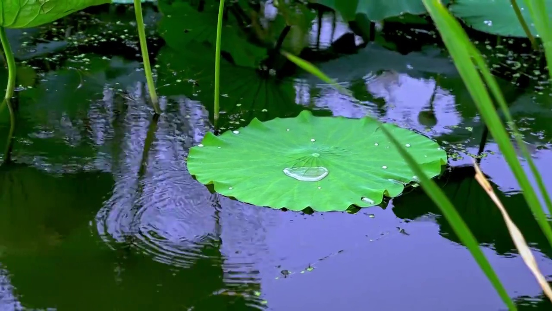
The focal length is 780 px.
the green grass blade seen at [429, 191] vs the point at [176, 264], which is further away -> the point at [176, 264]
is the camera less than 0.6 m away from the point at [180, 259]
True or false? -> false
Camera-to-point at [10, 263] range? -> 1.28 m
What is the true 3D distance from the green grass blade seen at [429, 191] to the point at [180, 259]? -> 0.56 m
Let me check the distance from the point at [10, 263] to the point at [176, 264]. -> 0.27 m
